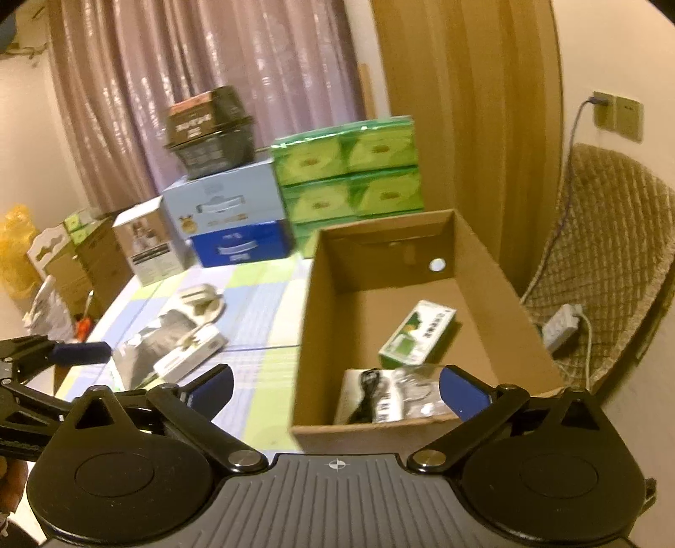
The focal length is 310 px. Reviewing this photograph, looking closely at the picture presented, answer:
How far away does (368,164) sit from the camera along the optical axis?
1.690ft

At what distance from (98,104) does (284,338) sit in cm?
186.2

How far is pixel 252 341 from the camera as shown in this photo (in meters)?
0.483

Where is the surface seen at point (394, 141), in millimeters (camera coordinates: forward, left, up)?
(484, -99, 252)

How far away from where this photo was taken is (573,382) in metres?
0.583

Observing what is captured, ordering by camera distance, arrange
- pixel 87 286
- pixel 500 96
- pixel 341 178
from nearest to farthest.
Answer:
pixel 341 178 → pixel 500 96 → pixel 87 286

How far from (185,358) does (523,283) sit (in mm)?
998

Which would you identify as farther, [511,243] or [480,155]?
[511,243]

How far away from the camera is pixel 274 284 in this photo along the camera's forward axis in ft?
1.949

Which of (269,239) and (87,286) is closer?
(269,239)

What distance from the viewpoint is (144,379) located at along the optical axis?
0.434 m

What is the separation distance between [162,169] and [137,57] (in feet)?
2.248

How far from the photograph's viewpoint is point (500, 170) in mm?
706

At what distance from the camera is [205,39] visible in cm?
106.5

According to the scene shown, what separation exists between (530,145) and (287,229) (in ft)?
2.206

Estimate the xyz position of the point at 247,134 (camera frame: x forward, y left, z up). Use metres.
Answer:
(0.551, 0.173, 0.308)

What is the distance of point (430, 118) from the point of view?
642mm

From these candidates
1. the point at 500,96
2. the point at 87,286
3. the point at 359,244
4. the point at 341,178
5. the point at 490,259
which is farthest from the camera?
the point at 87,286

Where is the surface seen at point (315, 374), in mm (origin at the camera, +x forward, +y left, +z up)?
(308, 20, -83)

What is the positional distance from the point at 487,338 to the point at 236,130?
0.550 m

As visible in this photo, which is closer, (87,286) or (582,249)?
(582,249)

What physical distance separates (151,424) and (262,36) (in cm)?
162.8

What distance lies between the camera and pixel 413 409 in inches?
12.14
